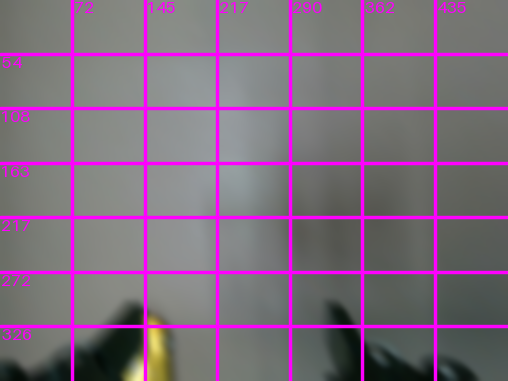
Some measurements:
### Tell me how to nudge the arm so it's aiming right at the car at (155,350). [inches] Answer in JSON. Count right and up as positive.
{"right_in": -3.3, "up_in": -3.6}

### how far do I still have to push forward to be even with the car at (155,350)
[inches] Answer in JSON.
{"answer_in": 4.3}

